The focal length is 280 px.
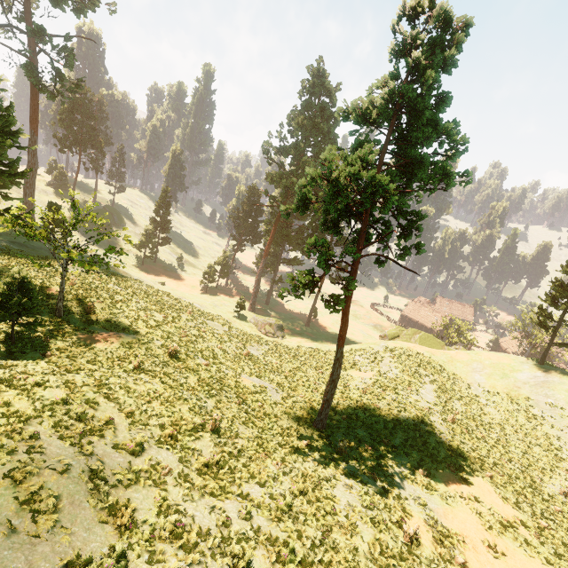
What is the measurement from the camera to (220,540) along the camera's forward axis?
25.6 ft

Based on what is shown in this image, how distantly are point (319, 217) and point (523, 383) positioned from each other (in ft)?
126

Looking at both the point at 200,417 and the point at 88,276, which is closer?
the point at 200,417

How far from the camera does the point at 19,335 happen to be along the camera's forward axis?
13883 mm

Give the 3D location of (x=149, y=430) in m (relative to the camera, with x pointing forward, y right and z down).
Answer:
(11.52, -5.45, 5.96)

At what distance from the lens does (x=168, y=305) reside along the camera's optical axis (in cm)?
2911

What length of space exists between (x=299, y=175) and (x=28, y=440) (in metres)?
47.8

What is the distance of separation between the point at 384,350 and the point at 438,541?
2633 centimetres

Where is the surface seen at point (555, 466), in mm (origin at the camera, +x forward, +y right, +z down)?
(20906, 19959, 13426)

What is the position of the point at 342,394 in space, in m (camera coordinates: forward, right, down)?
(24.31, 4.98, 9.46)

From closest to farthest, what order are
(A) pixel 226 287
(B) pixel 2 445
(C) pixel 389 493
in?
1. (B) pixel 2 445
2. (C) pixel 389 493
3. (A) pixel 226 287

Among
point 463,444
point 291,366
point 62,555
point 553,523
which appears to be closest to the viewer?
point 62,555

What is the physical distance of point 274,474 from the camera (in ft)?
40.5

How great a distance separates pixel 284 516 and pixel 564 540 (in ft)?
47.1

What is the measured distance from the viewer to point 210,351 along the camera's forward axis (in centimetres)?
2311

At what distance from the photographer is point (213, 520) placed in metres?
8.55

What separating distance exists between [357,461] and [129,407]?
11743mm

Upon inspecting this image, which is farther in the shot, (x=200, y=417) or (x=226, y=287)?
(x=226, y=287)

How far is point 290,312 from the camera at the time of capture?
66.6 meters

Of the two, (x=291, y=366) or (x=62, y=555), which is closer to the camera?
(x=62, y=555)

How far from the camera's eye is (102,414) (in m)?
10.9

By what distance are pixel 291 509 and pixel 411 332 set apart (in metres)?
36.1

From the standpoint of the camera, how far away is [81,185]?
78812 millimetres
